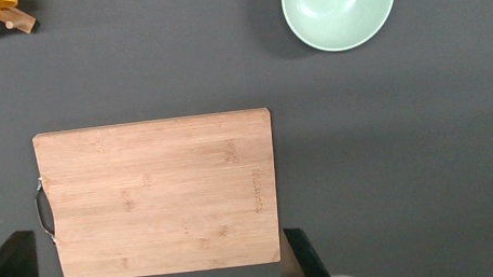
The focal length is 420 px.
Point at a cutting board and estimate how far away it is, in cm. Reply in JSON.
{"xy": [167, 195], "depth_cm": 59.9}
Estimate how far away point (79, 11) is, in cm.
55.2
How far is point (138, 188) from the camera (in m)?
0.596
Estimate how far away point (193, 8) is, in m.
0.551
